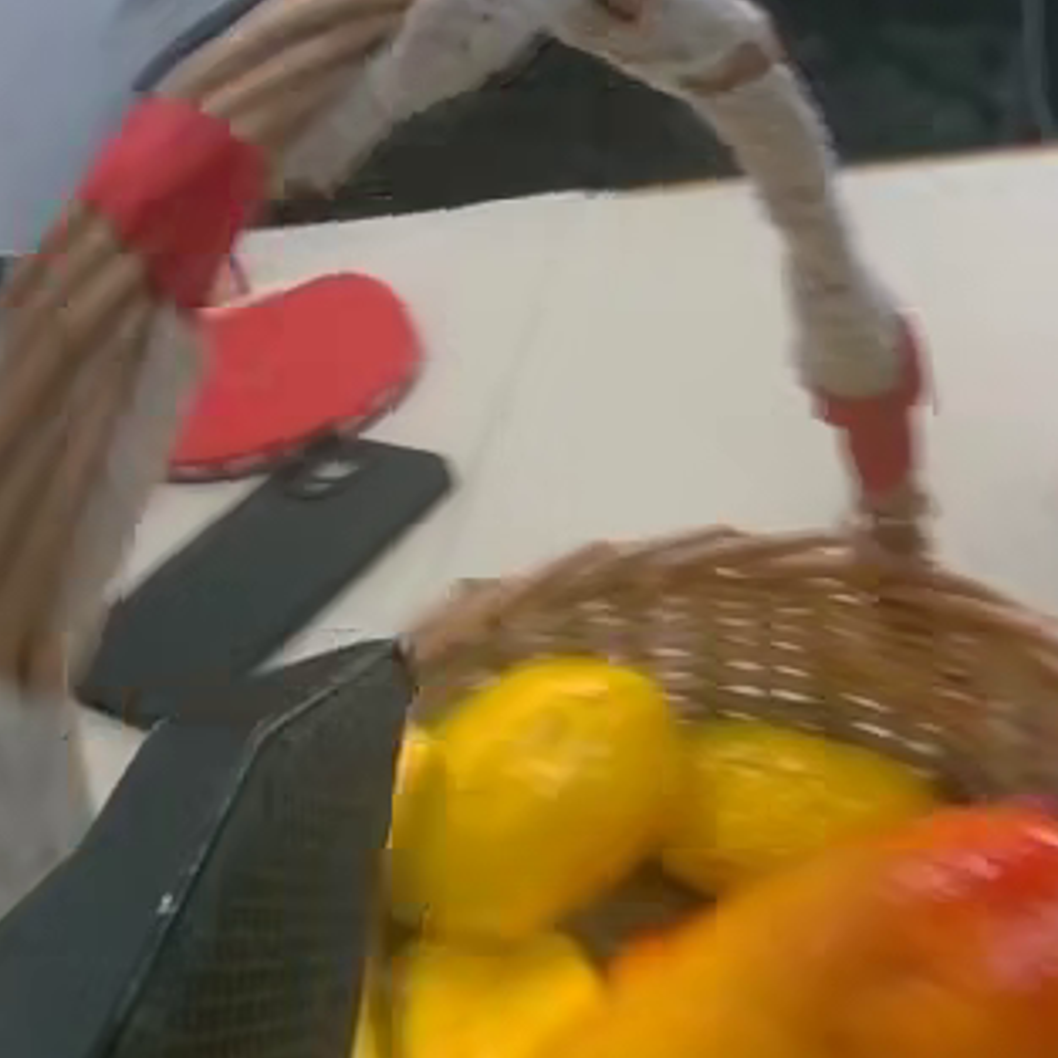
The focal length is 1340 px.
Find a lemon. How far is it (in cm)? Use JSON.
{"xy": [556, 765], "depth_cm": 29.7}
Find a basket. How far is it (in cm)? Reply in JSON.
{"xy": [839, 630], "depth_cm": 31.7}
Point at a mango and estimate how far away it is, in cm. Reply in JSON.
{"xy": [931, 998], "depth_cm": 21.7}
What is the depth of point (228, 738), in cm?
7.4
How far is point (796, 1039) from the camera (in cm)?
22.2
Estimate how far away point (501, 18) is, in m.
0.17
